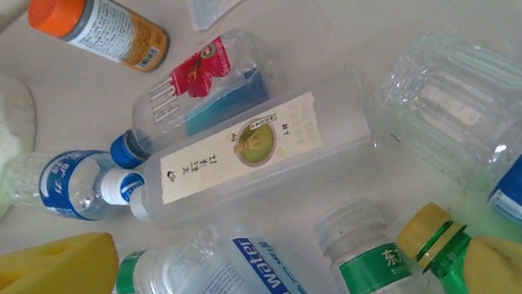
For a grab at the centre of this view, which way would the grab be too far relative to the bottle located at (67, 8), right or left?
right
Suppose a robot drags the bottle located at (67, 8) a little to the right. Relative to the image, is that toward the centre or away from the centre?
toward the centre
